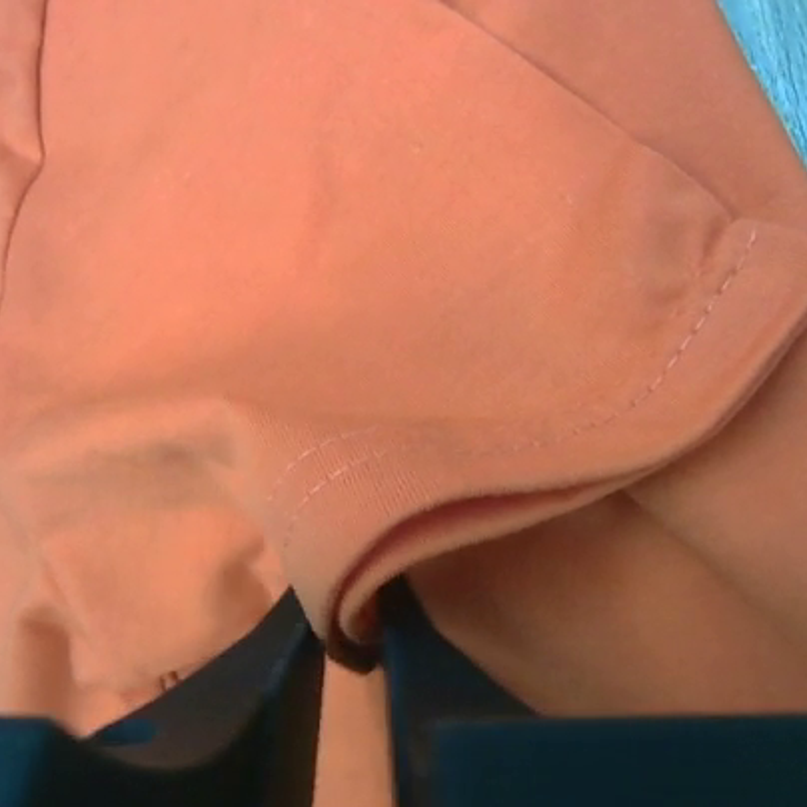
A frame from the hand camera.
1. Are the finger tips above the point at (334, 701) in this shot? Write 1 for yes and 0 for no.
1
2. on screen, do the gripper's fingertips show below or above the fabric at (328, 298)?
below
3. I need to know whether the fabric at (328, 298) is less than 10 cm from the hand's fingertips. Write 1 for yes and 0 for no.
1
